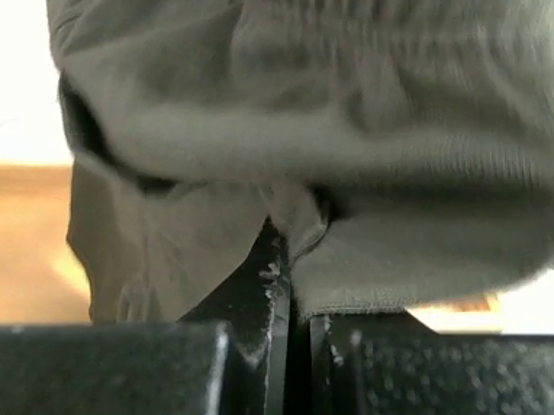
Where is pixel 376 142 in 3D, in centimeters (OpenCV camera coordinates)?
(1.8, -1.2, 10.5)

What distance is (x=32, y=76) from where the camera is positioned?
0.743 metres

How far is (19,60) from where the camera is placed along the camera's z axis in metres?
0.711

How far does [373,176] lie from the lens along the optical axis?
4.13 inches

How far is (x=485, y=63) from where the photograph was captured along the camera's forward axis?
0.091 m

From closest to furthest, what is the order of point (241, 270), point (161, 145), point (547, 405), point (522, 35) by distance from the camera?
point (547, 405) → point (522, 35) → point (241, 270) → point (161, 145)

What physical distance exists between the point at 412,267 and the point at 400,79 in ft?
0.110

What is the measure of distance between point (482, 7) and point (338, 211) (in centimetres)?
4.6

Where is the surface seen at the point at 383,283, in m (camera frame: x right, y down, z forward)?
(0.017, 0.012, 0.097)

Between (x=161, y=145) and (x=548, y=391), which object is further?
(x=161, y=145)

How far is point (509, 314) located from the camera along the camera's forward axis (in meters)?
0.684

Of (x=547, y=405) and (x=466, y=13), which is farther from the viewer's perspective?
(x=466, y=13)

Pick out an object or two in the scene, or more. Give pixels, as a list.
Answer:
- olive waistband [332,57]

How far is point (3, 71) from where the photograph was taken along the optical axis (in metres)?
0.701

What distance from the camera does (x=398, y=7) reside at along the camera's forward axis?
9.8 centimetres

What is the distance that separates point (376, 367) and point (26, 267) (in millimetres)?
611

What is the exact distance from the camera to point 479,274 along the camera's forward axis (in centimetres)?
9.9

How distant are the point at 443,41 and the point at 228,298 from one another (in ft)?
0.183
